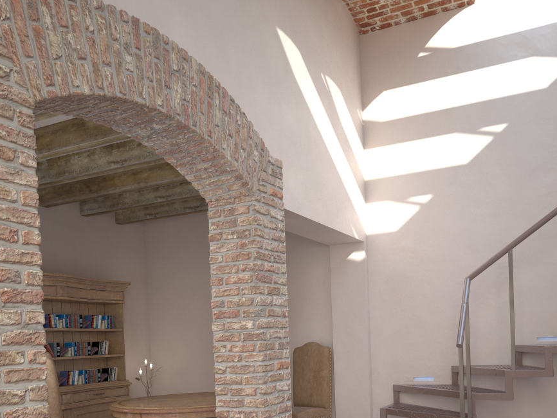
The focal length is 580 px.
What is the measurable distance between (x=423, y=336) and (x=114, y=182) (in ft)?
10.8

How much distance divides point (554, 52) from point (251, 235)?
3.46 metres

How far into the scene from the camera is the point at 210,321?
686 cm

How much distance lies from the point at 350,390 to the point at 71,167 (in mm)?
3348

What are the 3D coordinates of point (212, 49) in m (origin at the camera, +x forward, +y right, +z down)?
(3.91, -0.40, -0.94)

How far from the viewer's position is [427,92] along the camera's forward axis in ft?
20.1

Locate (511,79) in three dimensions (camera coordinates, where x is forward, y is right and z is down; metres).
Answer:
(5.78, 2.15, -1.16)

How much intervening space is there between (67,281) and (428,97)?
3.98 meters

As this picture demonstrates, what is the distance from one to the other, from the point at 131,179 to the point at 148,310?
2263 mm

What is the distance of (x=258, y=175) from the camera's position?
4.18 meters

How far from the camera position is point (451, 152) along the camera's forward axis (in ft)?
19.4

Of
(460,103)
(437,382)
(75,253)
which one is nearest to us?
(437,382)

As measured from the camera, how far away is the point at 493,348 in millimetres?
5322

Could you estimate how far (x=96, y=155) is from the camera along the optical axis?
16.8 ft

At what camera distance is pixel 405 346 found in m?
5.71

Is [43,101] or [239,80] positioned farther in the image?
[239,80]

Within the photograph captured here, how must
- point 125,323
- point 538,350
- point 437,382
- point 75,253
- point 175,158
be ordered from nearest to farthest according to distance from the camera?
point 175,158 < point 538,350 < point 437,382 < point 75,253 < point 125,323

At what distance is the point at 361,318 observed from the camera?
590 centimetres

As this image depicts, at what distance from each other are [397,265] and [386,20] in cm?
243

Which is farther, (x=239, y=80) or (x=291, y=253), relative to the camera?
(x=291, y=253)

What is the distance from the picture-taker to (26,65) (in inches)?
101

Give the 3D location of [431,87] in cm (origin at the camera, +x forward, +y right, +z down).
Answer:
(613, 150, -116)
